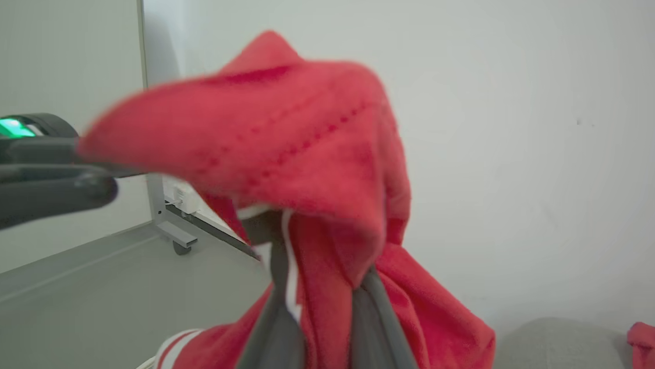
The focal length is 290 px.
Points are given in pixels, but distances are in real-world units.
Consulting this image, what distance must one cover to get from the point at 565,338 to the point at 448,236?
26.8cm

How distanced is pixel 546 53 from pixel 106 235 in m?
1.13

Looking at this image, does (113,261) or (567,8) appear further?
(113,261)

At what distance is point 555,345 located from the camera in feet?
1.11

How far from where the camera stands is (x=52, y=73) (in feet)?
2.16

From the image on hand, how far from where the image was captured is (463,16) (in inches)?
19.38

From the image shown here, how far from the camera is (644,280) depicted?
41.8 cm

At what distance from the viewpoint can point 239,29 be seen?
30.03 inches

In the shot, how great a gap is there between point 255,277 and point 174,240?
11.10 inches

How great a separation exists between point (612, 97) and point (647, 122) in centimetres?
5.9

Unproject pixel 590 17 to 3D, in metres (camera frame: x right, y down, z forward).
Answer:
(0.382, -0.244, 0.401)

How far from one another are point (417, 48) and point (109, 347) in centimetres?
89.2

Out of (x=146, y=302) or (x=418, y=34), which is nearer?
(x=418, y=34)

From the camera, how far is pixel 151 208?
3.025 feet

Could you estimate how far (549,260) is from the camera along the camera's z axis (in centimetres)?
49.2

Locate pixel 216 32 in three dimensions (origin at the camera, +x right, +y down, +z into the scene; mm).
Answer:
(-301, -413, 807)

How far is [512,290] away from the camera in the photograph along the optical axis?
53.8cm

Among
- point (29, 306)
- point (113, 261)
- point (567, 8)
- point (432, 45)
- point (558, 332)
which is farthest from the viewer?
point (113, 261)

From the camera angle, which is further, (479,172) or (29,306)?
(29,306)

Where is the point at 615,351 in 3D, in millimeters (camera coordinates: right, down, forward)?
(362, 208, 312)

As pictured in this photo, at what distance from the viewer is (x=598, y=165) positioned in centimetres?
43.0

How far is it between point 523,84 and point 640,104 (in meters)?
0.16

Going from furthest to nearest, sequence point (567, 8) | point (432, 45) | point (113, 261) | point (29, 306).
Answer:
point (113, 261), point (29, 306), point (432, 45), point (567, 8)
